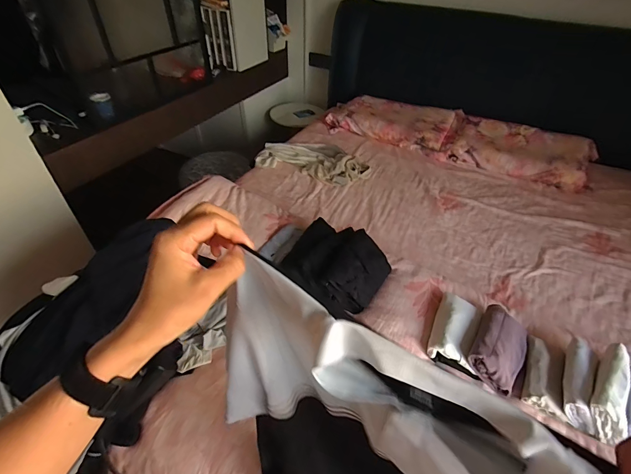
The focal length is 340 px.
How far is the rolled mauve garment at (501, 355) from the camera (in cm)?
88.5
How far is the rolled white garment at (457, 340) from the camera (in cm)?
93.3
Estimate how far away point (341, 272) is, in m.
1.00
